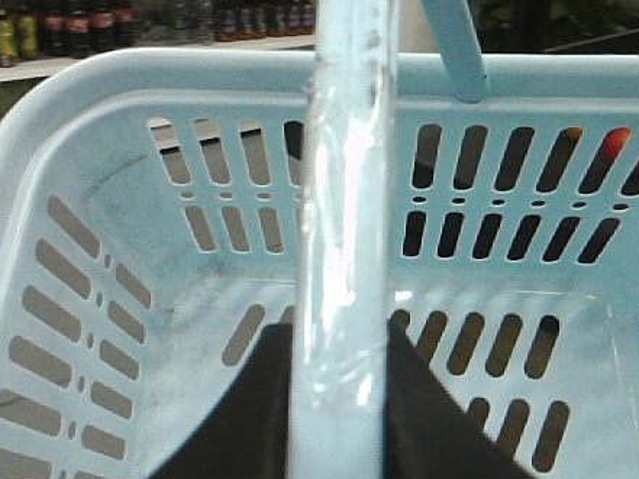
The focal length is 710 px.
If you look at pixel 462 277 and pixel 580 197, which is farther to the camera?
pixel 462 277

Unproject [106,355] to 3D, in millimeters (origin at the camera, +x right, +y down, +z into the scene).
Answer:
(-93, 50, 319)

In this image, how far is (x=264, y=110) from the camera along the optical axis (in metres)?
0.25

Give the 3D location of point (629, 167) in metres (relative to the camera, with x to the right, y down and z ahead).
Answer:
(0.121, -0.028, 0.279)

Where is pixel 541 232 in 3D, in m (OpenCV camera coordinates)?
(0.100, -0.003, 0.321)

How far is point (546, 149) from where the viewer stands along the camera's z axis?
0.876 feet

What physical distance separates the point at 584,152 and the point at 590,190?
1.55 inches

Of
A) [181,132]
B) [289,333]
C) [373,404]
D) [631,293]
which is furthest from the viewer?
[631,293]

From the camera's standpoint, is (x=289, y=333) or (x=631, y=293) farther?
(x=631, y=293)

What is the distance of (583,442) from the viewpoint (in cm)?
31.6

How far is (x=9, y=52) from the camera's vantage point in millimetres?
2576

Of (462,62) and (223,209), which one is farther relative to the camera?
(223,209)

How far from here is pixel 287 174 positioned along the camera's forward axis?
0.30m

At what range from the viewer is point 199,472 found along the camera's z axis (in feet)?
0.25

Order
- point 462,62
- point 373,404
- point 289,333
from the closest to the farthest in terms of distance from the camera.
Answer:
point 373,404, point 289,333, point 462,62

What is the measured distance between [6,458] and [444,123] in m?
0.19

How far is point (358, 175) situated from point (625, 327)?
0.27 metres

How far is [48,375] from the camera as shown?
0.27m

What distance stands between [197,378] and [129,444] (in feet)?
0.14

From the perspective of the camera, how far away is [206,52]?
24.0 centimetres

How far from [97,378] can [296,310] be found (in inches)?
8.58

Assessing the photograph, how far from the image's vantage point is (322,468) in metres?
0.09
